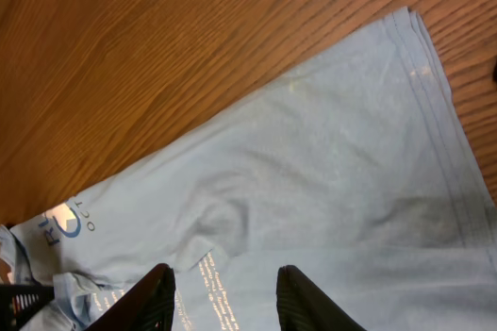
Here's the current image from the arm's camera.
Report the distance the cloth at pixel (323,182) lies ahead of the fingertips along the gripper's heading. Report lengths in millimeters. Leave out the unit.
162
Is the cloth at pixel (323,182) right of the gripper or left of it?
right
